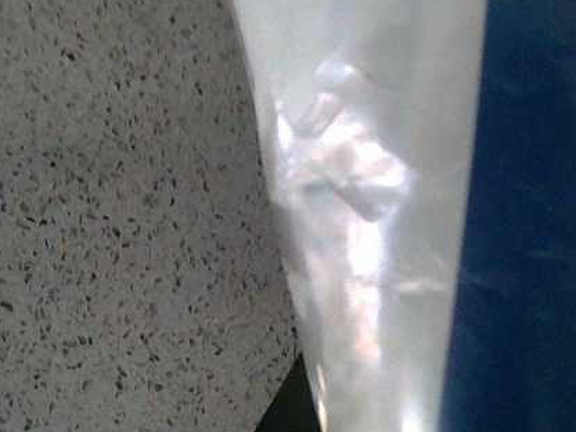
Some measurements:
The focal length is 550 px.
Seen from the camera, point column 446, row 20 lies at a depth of 72 millimeters.
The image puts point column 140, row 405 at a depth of 158 millimeters.
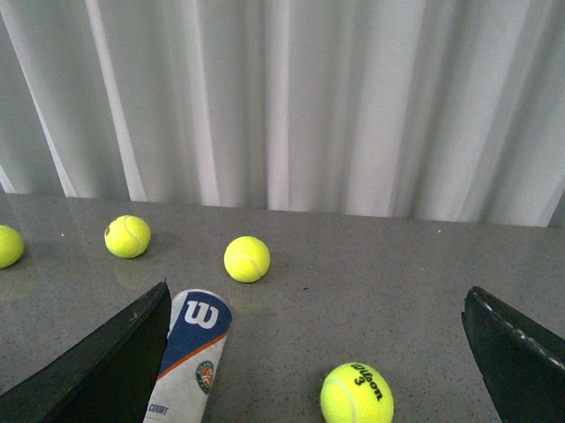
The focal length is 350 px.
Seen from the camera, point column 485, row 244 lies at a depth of 646 millimeters.
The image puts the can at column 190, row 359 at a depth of 338 millimeters.
